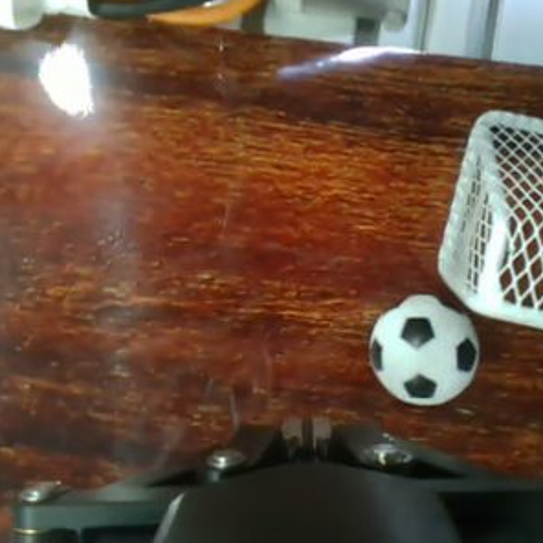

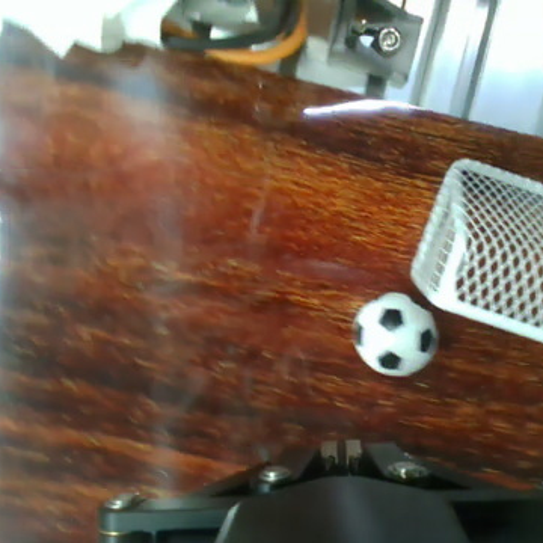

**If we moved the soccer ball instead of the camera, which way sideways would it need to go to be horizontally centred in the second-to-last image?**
Left.

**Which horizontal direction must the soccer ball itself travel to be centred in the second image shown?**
Left.

